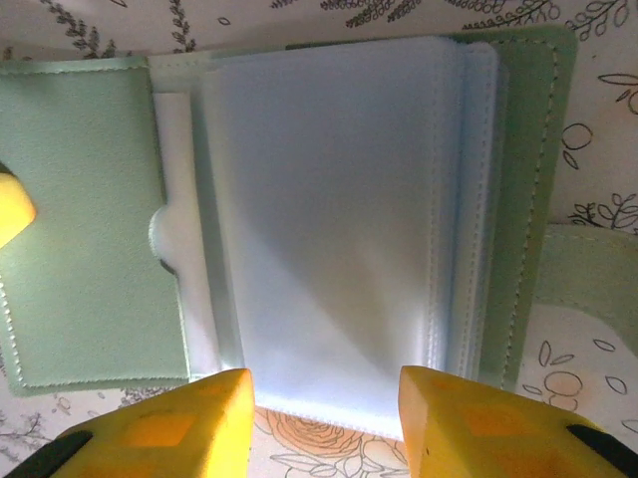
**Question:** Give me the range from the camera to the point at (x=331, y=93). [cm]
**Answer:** 8.6 cm

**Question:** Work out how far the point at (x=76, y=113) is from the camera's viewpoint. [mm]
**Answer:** 110 mm

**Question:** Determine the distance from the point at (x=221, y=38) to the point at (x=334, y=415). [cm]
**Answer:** 11.0 cm

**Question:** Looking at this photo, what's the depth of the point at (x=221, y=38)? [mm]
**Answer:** 98 mm

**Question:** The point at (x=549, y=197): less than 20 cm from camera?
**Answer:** yes

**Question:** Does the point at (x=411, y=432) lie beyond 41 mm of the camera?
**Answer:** yes

